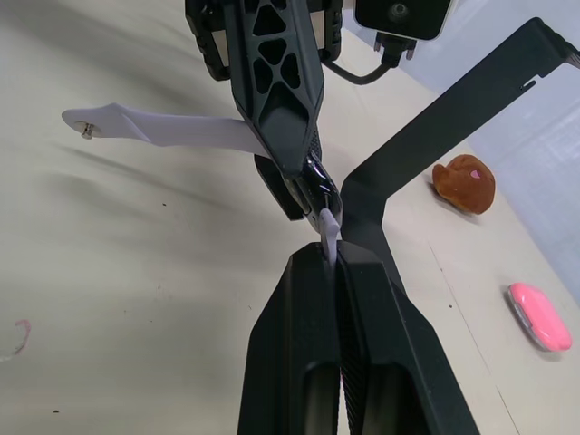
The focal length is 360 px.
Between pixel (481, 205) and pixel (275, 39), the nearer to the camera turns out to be pixel (275, 39).
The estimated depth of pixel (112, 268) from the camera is fifteen centimetres.
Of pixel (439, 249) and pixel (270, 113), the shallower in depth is pixel (270, 113).
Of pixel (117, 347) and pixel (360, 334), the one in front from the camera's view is pixel (360, 334).
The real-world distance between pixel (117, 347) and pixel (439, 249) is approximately thirty-two centimetres.
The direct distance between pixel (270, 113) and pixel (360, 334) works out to seven centimetres.
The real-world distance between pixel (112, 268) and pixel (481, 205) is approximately forty-seven centimetres.
